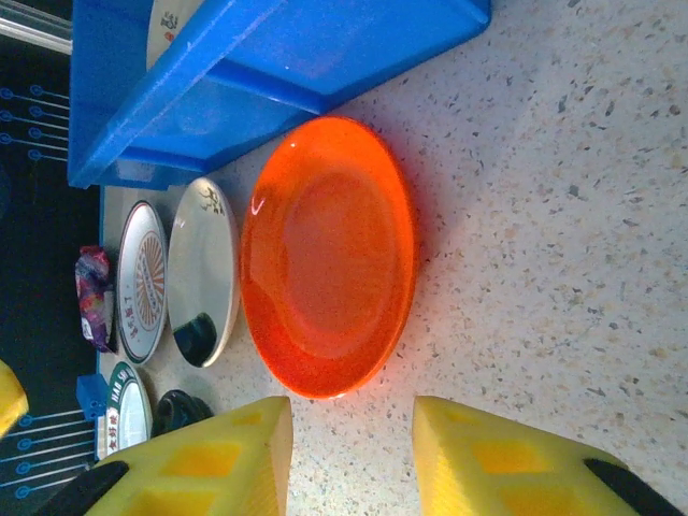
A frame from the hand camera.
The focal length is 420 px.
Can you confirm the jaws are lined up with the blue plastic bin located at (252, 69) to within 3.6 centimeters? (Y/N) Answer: N
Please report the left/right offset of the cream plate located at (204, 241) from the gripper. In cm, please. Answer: 13 centimeters to the left
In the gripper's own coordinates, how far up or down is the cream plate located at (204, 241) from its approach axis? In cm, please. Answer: 8 centimeters down
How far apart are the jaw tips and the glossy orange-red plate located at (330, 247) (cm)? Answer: about 15 centimeters
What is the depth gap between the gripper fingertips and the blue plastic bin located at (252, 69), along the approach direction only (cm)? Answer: about 14 centimeters
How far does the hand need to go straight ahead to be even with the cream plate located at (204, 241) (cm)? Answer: about 27 centimeters
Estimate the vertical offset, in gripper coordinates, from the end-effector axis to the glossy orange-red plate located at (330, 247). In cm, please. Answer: 3 centimeters down
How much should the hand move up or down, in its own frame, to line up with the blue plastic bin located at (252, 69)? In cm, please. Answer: 7 centimeters up
